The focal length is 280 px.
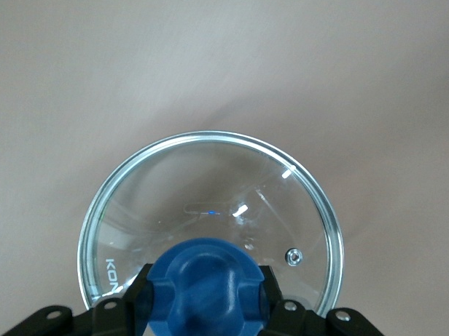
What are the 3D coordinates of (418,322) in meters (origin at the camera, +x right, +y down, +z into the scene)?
(0.220, 0.176, 0.315)

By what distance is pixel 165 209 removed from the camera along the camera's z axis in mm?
191

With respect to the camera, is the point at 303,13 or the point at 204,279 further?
the point at 303,13

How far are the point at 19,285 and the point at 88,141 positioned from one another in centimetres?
15.3

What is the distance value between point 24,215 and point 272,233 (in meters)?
0.216

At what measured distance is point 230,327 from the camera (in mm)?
118

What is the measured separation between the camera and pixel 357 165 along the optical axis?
0.884 feet

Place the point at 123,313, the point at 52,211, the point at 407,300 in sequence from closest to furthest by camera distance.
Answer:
the point at 123,313 → the point at 52,211 → the point at 407,300

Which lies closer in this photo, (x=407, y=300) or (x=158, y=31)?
(x=158, y=31)

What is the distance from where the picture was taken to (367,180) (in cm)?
27.3

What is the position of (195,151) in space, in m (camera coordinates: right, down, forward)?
(-0.019, -0.011, 0.190)

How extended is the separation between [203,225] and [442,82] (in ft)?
0.842

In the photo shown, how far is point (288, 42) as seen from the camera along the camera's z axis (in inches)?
9.44

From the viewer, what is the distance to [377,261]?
0.963ft

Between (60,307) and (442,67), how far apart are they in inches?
13.25

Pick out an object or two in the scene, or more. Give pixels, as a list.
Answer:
- glass lid [209,190]

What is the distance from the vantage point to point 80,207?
0.824 feet

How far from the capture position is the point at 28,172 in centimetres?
24.0
